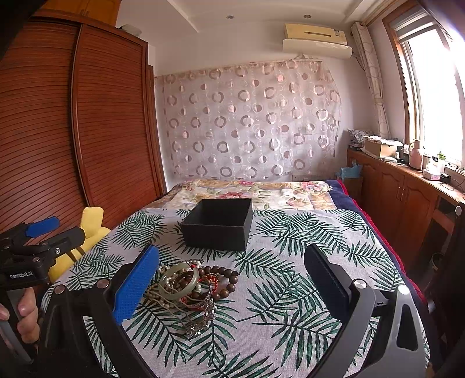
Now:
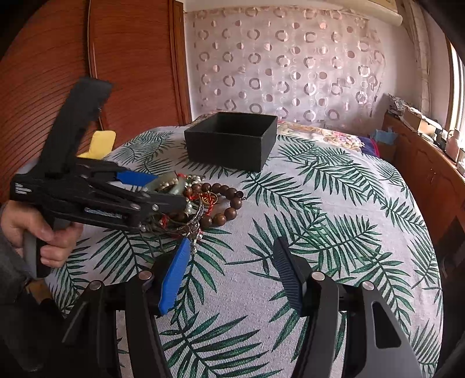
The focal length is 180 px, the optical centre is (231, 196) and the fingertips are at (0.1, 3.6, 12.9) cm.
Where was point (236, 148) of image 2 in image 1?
[224, 235]
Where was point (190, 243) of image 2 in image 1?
[210, 313]
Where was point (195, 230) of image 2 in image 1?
[210, 303]
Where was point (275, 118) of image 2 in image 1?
[249, 201]
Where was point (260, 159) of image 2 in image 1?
[244, 241]
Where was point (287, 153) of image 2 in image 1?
[263, 228]
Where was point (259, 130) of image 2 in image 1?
[240, 218]
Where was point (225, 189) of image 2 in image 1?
[223, 270]
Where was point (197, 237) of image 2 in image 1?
[213, 308]
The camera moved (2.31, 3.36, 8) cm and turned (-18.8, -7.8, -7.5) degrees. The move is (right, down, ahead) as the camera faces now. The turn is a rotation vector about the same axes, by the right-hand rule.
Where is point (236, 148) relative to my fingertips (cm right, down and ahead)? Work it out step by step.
Same point in image 1: (224, 235)
Lens distortion: too large to triangulate
Estimated depth ≈ 24.8 cm
Right of the camera ≈ 0.6 cm
Down from the camera ≈ -6.8 cm
Offset = (right, down, depth) - fingertips = (0.6, -6.8, 24.8) - (0.1, 3.6, 12.9) = (0.5, -10.4, 11.9) cm
Between the fingers? no
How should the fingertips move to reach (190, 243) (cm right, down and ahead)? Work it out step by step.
Same point in image 1: (210, 313)
Lens distortion: too large to triangulate
Estimated depth ≈ 15.6 cm
Right of the camera ≈ -3.7 cm
Down from the camera ≈ 4.3 cm
Offset = (right, down, depth) - fingertips = (-3.7, 4.3, 15.6) - (0.1, 3.6, 12.9) = (-3.8, 0.7, 2.7) cm
Between the fingers? no
